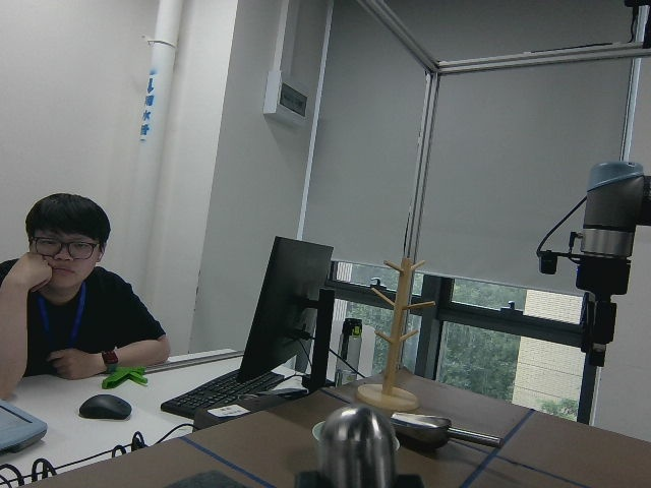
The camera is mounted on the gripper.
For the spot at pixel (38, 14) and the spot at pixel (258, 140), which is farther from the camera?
It's the spot at pixel (258, 140).

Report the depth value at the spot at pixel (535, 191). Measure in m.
I'd say 2.37 metres.

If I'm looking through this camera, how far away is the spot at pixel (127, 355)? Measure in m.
Somewhere near 1.37 metres.

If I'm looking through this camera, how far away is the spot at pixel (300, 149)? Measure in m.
That's 3.00 metres.

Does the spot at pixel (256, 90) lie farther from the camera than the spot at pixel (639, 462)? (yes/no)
Yes.

